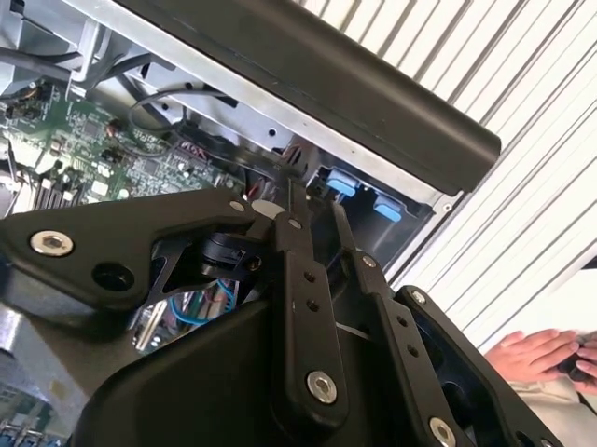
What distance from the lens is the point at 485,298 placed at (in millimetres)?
439

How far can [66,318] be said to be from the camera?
6.5 centimetres

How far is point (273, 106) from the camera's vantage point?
0.176m

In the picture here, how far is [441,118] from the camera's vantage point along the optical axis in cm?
18.0

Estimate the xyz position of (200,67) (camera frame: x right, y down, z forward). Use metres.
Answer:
(-0.045, -0.071, 0.168)

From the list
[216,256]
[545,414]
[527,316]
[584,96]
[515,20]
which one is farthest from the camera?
[545,414]

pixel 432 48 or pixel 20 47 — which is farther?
pixel 432 48

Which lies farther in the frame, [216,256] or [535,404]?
[535,404]

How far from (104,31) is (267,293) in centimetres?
15.9

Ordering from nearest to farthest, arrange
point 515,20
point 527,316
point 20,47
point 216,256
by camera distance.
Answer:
1. point 216,256
2. point 20,47
3. point 515,20
4. point 527,316

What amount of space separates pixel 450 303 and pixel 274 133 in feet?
1.035

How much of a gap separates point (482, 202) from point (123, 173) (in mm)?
358

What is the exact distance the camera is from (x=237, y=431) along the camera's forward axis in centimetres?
6.0

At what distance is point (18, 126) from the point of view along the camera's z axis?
331 mm

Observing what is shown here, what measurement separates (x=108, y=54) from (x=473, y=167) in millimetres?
201

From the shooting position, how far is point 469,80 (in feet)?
1.055

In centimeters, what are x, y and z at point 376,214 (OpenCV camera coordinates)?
(5.9, -0.5, 27.5)

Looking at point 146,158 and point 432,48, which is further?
point 146,158

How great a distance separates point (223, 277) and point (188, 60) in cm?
10.7

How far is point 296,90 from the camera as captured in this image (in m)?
0.172

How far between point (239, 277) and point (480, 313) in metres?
0.423

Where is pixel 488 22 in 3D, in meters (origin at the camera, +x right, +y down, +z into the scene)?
(0.157, -0.164, 0.300)

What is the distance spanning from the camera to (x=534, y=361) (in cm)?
63.3
